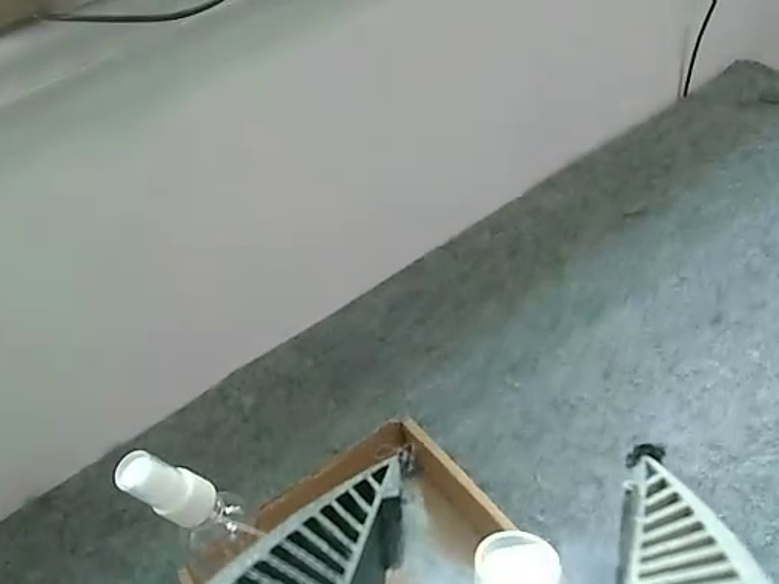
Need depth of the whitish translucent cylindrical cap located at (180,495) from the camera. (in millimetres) I'd say 296 mm.
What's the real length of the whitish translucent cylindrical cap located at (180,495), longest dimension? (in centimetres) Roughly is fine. Approximately 4 cm.
